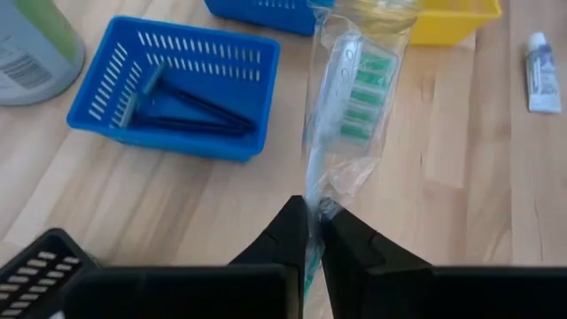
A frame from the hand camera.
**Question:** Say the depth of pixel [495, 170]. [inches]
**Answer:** Approximately 11.8 inches.

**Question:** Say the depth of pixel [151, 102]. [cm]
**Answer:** The depth is 28.7 centimetres.

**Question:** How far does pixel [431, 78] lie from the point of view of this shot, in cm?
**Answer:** Roughly 33.3 centimetres from the viewpoint.

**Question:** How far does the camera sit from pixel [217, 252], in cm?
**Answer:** Roughly 24.8 centimetres.

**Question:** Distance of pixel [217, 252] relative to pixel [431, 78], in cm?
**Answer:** It's about 30.1 centimetres.

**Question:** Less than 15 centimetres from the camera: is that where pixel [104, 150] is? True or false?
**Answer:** False.

